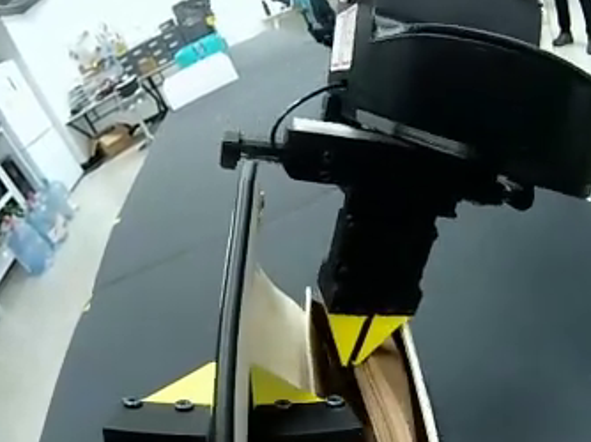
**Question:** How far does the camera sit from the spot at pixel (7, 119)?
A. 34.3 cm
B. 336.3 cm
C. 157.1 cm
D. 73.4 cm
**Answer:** B. 336.3 cm

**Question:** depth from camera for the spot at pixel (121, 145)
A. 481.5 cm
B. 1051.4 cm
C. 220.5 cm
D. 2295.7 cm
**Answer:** A. 481.5 cm

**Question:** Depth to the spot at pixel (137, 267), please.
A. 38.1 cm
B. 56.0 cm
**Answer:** B. 56.0 cm

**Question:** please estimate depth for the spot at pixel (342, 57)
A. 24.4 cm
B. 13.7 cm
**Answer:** B. 13.7 cm

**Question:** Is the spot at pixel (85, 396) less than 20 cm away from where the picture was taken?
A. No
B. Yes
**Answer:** A. No

